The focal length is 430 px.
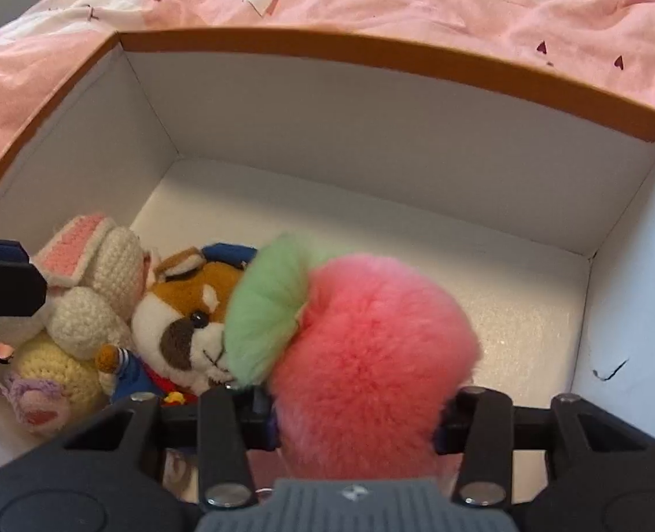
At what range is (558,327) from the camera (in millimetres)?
206

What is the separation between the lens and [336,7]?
0.355m

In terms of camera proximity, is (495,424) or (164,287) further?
(164,287)

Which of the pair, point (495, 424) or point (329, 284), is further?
point (329, 284)

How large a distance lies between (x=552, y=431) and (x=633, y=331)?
9.2 cm

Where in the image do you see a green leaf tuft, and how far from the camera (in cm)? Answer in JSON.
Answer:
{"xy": [268, 311], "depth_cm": 10.7}

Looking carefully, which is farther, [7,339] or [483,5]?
[483,5]

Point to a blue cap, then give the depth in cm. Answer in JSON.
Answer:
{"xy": [230, 254], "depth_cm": 20.4}

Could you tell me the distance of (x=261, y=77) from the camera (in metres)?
0.206

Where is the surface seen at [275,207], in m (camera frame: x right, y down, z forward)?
(-0.033, -0.037, 0.268)

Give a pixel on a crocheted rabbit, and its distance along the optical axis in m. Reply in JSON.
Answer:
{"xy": [92, 294], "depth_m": 0.191}

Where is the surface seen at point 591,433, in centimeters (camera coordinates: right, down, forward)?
(5.4, 3.5, 7.3)

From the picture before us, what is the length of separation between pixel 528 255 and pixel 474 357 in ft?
0.485

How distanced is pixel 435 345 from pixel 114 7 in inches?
19.32

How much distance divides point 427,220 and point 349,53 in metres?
0.111

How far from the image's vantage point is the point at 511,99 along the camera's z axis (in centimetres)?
15.7

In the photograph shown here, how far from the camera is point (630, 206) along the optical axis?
0.552 ft

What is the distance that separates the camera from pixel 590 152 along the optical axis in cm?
15.9

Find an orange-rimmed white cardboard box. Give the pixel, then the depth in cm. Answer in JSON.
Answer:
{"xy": [399, 51], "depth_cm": 16.2}

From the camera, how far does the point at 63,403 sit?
0.172 m

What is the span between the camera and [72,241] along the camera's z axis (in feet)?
0.684
